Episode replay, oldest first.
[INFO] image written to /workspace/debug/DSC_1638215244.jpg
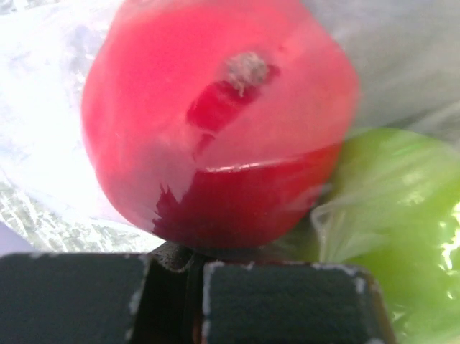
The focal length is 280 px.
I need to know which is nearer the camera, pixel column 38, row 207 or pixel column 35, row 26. pixel column 35, row 26
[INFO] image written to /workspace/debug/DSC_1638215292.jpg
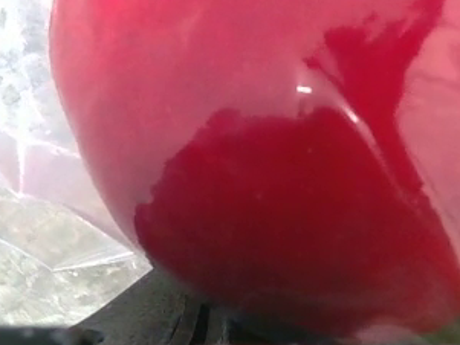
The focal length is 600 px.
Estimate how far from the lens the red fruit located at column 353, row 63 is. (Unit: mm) 73
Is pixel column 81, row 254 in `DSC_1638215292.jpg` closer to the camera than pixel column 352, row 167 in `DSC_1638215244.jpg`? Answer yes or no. No
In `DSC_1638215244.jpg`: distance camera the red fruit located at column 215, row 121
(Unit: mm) 78
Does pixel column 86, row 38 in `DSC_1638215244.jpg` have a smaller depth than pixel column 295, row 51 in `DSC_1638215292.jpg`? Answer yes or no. No
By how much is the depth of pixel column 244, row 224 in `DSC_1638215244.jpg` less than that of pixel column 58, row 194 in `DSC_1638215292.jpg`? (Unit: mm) 82
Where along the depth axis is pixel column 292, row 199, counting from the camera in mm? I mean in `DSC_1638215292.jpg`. 79
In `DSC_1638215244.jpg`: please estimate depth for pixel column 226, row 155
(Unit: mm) 79
